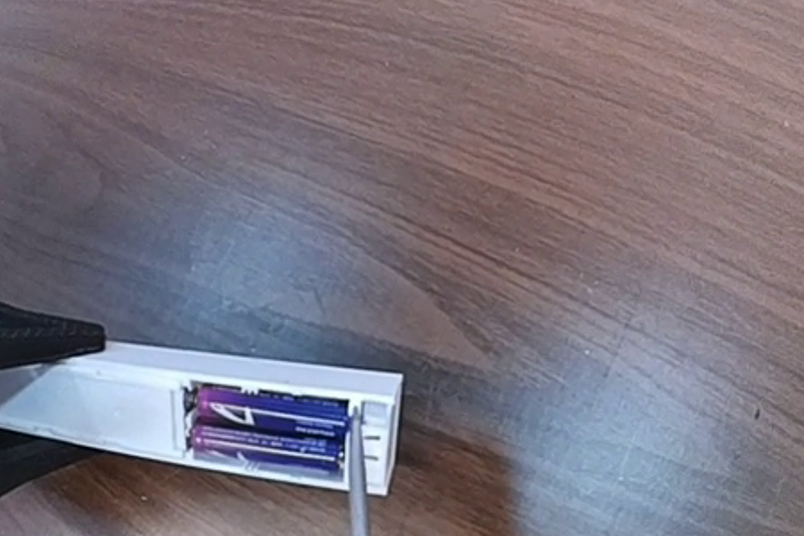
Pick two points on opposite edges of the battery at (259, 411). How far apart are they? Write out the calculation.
Real size ≈ 4.3 cm
Edges: (196, 404), (347, 421)
Size in the image = √((347 - 196)² + (421 - 404)²) = 152 px
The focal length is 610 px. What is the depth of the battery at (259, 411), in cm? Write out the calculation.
Distance = focal length × real size / size in the image = 610 × 4.3 / 152 = 17.3 cm
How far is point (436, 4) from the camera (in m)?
0.214
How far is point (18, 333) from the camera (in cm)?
15.9
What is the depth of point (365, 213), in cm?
20.3
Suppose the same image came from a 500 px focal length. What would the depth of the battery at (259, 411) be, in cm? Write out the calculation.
Distance = focal length × real size / size in the image = 500 × 4.3 / 152 = 14.1 cm
